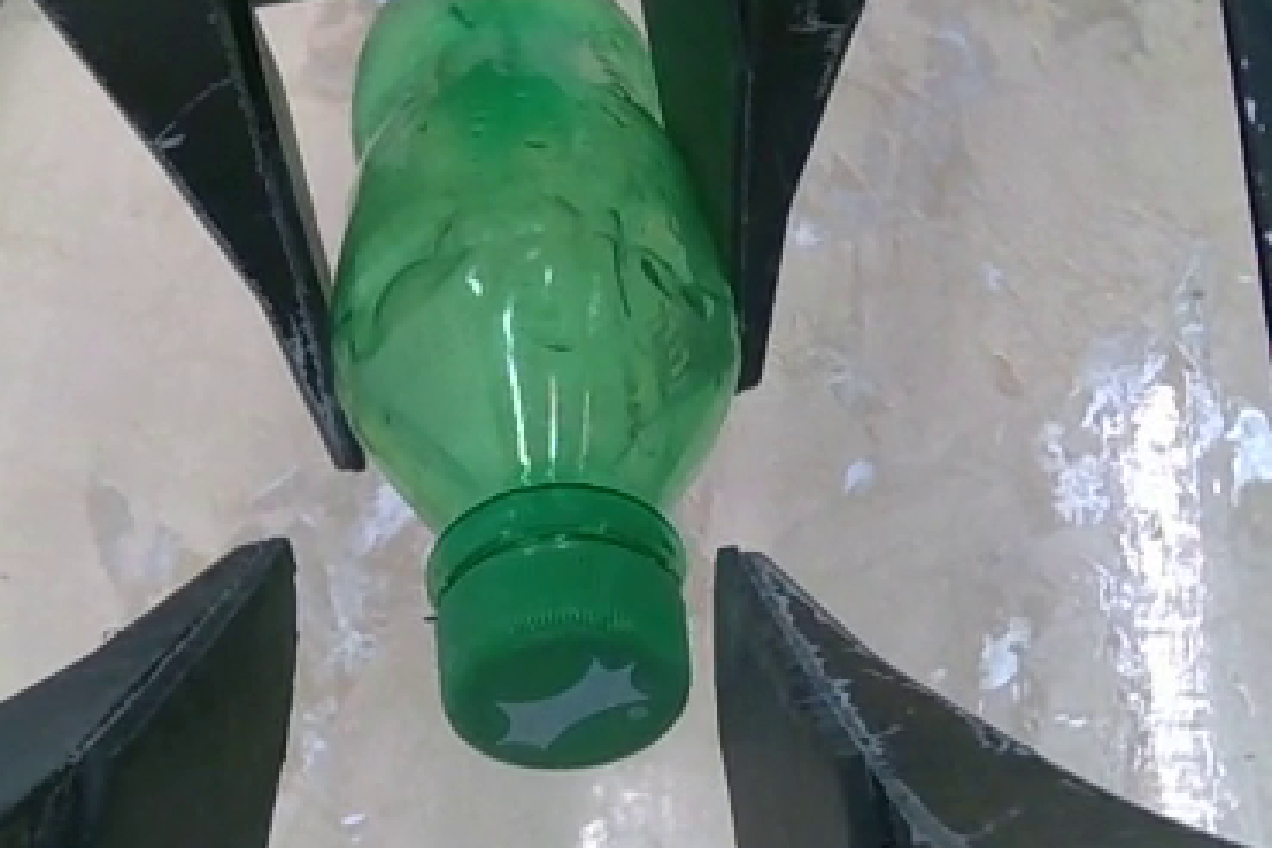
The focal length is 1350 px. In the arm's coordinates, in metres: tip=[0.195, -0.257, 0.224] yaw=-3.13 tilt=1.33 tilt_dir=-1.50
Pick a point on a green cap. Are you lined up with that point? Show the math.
Green cap: pixel (556, 580)
Where the gripper would land if lowered straight down: (506, 595)
Gap right in the image ≈ 0.006 m
Gap up in the image ≈ 0.002 m
Image right, in the arm's axes = (cos(yaw), sin(yaw)) = (cos(-3.13), sin(-3.13)) = (-1.000, -0.012)
Image up, in the arm's axes = (-sin(yaw), cos(yaw)) = (0.012, -1.000)
Move = gap right · image right + gap up · image up = 0.006 · (-1.000, -0.012) + 0.002 · (0.012, -1.000) = (-0.006, -0.002) m
Goal = tip + move = (0.195, -0.257) + (-0.006, -0.002) = (0.189, -0.259) m
Length of the move = √((-0.006)² + (-0.002)²) = 0.006 m
Lined up (within 0.02 m)? 0.006 < 0.02, so yes
